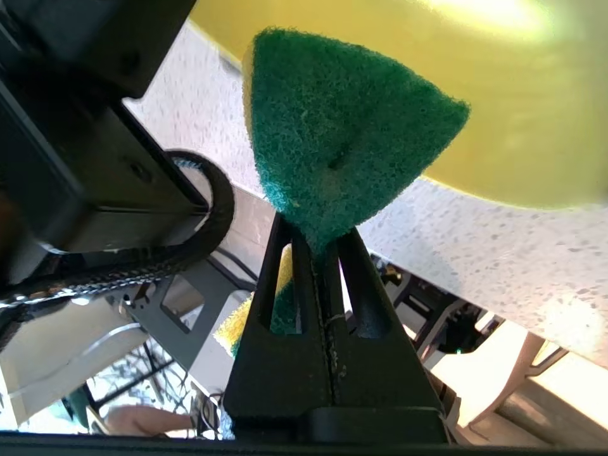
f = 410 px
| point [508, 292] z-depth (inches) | 11 |
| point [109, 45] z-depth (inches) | 4 |
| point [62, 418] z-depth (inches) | 71 |
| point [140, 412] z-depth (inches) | 81 |
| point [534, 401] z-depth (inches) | 49 |
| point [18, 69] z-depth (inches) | 4 |
